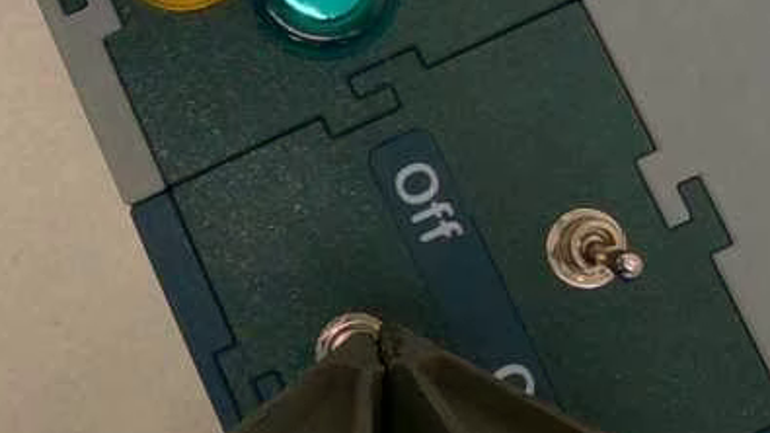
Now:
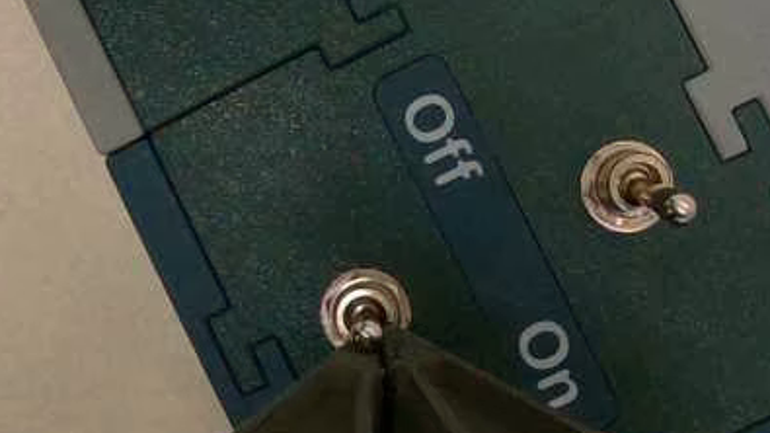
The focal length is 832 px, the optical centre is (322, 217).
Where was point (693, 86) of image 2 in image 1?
[643, 164]
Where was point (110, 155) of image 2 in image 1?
[134, 205]
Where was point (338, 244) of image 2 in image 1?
[333, 291]
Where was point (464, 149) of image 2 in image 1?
[446, 211]
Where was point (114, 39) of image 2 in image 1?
[143, 105]
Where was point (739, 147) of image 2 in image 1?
[683, 217]
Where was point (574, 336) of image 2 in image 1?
[539, 379]
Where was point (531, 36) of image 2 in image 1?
[505, 116]
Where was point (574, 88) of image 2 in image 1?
[541, 162]
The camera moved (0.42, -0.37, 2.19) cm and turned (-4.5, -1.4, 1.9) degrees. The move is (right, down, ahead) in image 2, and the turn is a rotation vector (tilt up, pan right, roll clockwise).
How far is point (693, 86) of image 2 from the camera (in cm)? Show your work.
Match in image 1: (643, 164)
Lens distortion: small
With the camera's turn undone = (643, 164) rotated by (4.5, 1.4, -1.9) degrees = (666, 86)
Parallax in x = 666 - 693 = -27 px
Pixels from centre = 666 - 322 = 344 px
Depth = (focal length * move right - pixels from centre * move ahead) / parallax = (832 * 0.42 - 344 * 2.19) / (-27) = (349.44 - 753.36) / (-27) = -403.92 / (-27) = 15.0 cm
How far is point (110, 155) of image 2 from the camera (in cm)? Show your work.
Match in image 1: (134, 205)
Lens distortion: small
With the camera's turn undone = (134, 205) rotated by (4.5, 1.4, -1.9) degrees = (153, 146)
Parallax in x = 153 - 110 = 43 px
Pixels from centre = 153 - 322 = -169 px
Depth = (focal length * move right - pixels from centre * move ahead) / parallax = (832 * 0.42 - (-169) * 2.19) / 43 = (349.44 - (-370.11)) / 43 = 719.55 / 43 = 16.7 cm
